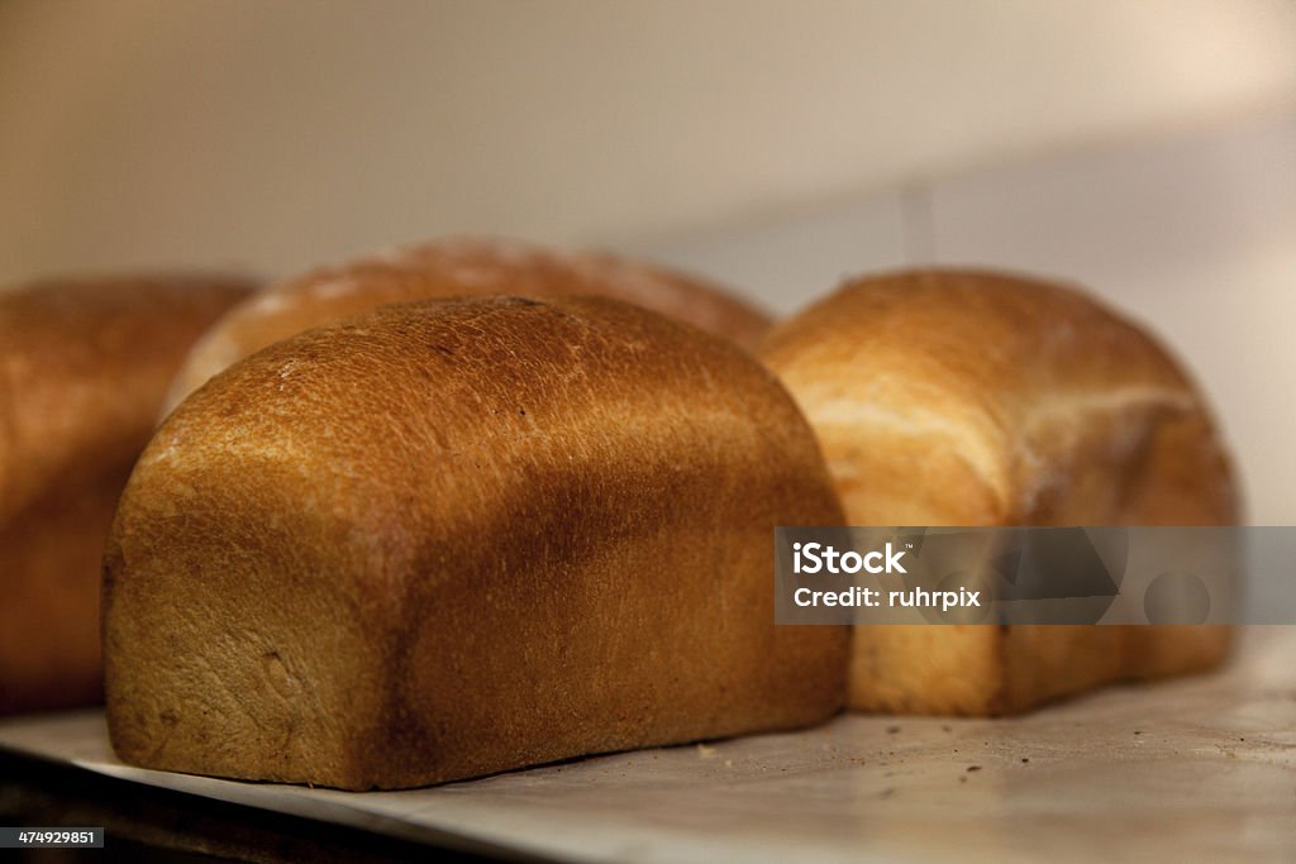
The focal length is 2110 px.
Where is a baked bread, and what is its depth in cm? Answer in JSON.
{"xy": [462, 552], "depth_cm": 48.4}
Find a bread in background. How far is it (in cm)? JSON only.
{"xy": [1001, 461], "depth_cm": 59.0}
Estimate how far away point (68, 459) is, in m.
0.667
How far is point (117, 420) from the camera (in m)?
0.678
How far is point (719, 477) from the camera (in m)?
0.552
